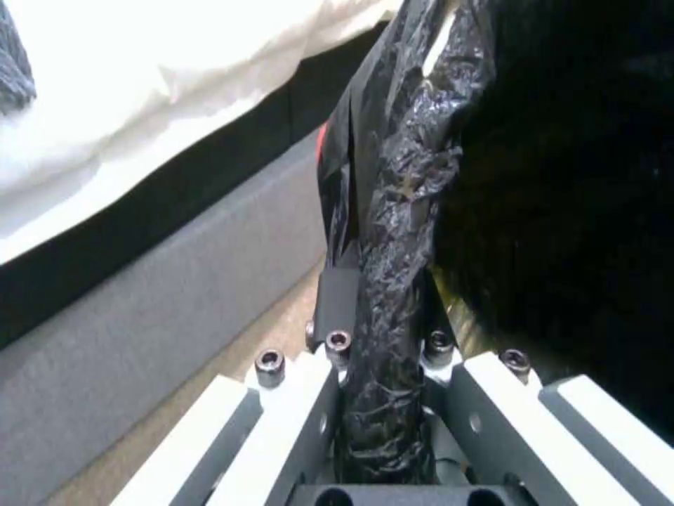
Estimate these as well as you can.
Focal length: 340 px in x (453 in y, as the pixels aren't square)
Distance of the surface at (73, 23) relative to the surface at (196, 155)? Around 17.6 cm.
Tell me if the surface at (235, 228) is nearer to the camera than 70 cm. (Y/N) Y.
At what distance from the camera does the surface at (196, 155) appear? Around 40.6 cm.
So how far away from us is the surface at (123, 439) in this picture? Around 44.2 cm.
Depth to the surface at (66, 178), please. Around 25.7 cm.
